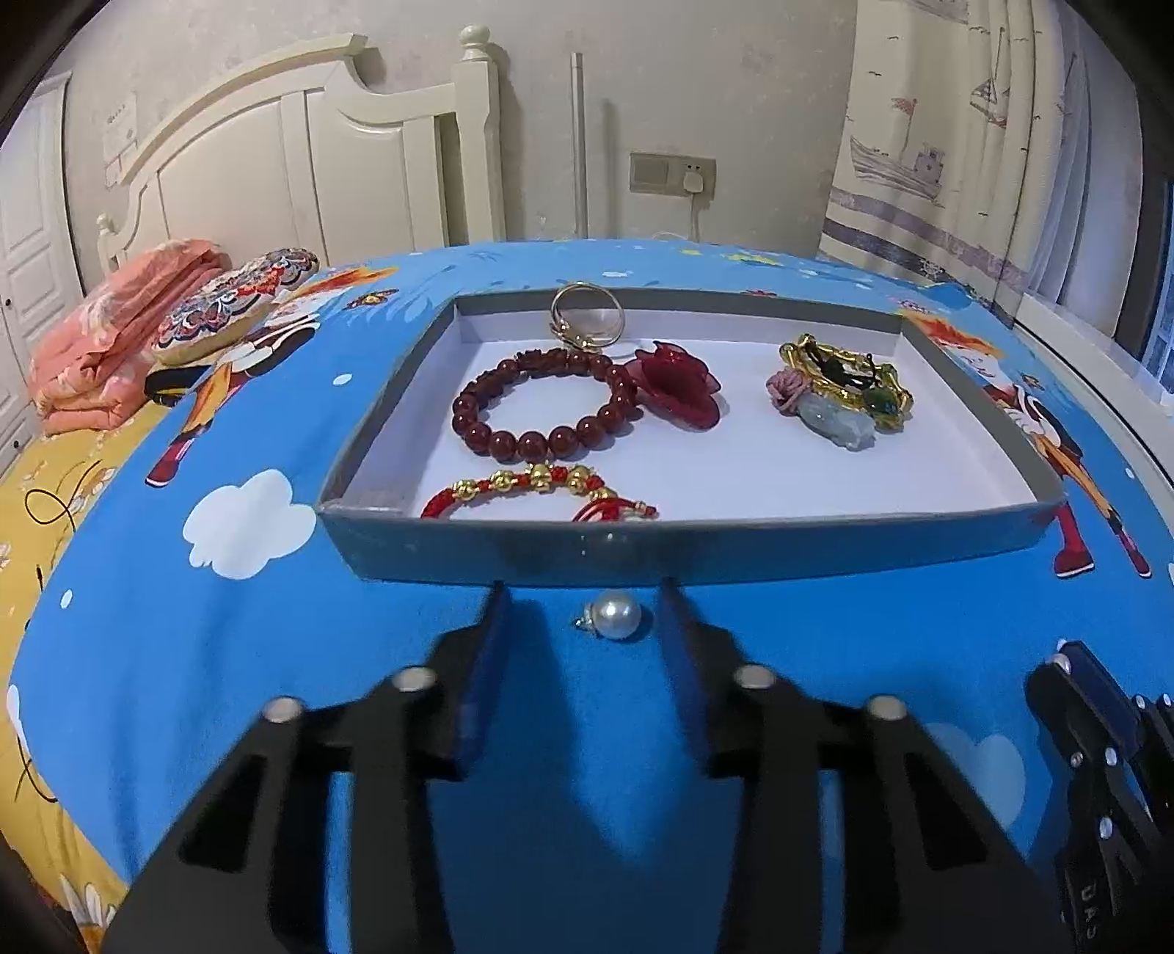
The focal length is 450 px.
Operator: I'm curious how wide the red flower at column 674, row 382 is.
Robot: Approximately 1.6 inches
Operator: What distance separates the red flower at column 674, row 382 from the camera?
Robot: Approximately 7.2 inches
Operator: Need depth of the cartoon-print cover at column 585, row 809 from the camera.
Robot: Approximately 3.4 inches
